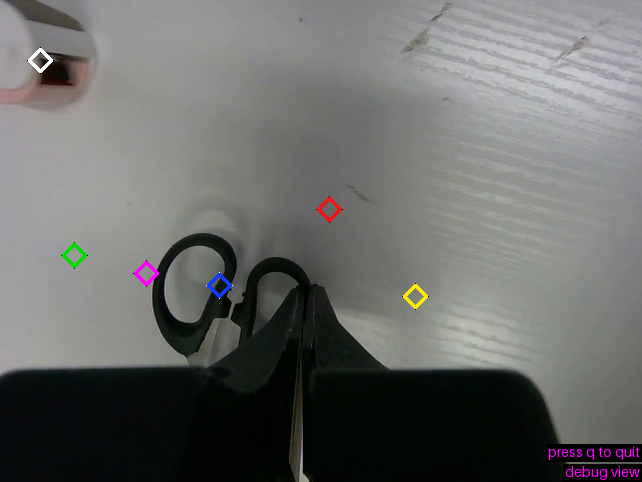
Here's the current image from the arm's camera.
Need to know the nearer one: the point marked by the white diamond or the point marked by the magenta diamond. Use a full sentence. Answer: In the comparison between the point marked by the white diamond and the point marked by the magenta diamond, the closer to the camera is the point marked by the white diamond.
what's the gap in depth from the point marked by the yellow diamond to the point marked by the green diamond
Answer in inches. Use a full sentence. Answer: The extra depth of the point marked by the green diamond over the point marked by the yellow diamond is 1.2 inches.
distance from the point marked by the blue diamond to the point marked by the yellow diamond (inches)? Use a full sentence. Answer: distance from the point marked by the blue diamond to the point marked by the yellow diamond is roughly 3.0 inches
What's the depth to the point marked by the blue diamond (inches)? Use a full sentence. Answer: The camera is separated from the point marked by the blue diamond by 6.2 inches.
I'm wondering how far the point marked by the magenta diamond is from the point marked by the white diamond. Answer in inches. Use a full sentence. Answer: The distance from the point marked by the white diamond to the point marked by the magenta diamond is 3.4 inches.
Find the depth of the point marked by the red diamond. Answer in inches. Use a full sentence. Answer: The point marked by the red diamond is at a depth of 5.8 inches.
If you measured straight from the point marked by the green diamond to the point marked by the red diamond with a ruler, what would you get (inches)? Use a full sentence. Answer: The distance of the point marked by the green diamond from the point marked by the red diamond is about 4.8 inches.
